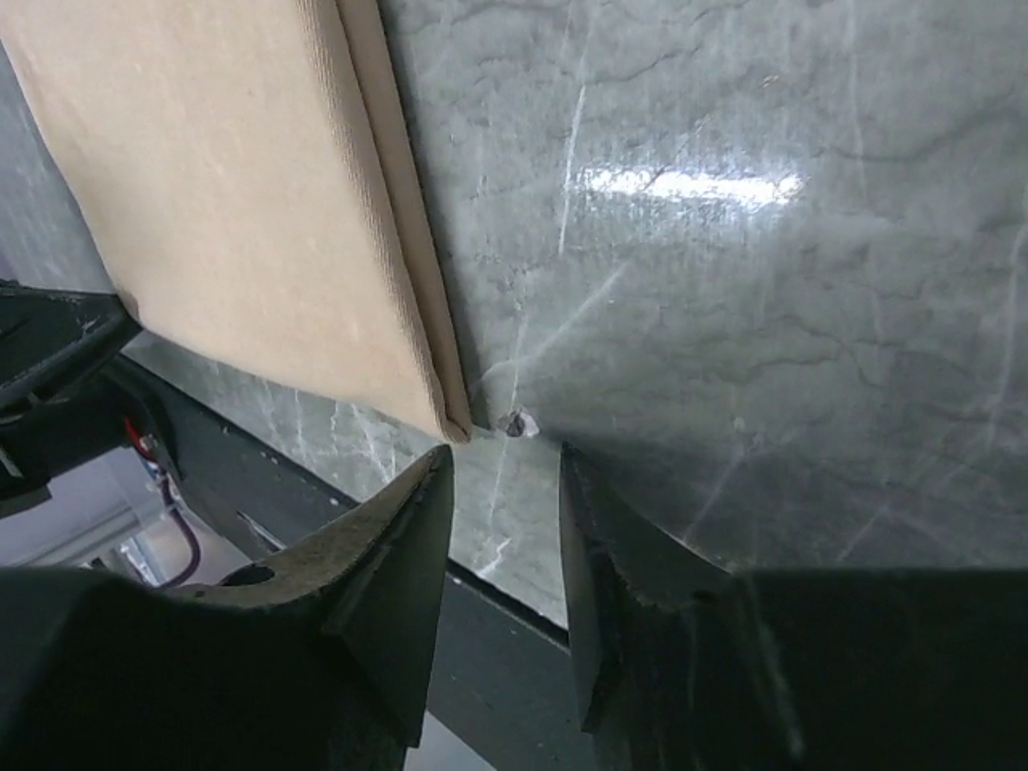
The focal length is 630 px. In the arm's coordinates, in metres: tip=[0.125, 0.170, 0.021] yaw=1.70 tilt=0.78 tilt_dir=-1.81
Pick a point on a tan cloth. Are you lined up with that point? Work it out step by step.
Tan cloth: pixel (227, 135)
Going straight down, the gripper lands at: (538, 436)
Offset right in the picture ≈ -0.106 m
Offset up in the picture ≈ 0.057 m
Picture right, in the arm's axes = (cos(yaw), sin(yaw)) = (cos(1.70), sin(1.70)) = (-0.129, 0.992)
Picture up, in the arm's axes = (-sin(yaw), cos(yaw)) = (-0.992, -0.129)
Move = offset right · picture right + offset up · picture up = -0.106 · (-0.129, 0.992) + 0.057 · (-0.992, -0.129) = (-0.043, -0.113) m
Goal = tip + move = (0.125, 0.170) + (-0.043, -0.113) = (0.082, 0.057) m
Distance to move = √((-0.043)² + (-0.113)²) = 0.121 m
Lined up (within 0.02 m)? 0.121 ≥ 0.02, so no
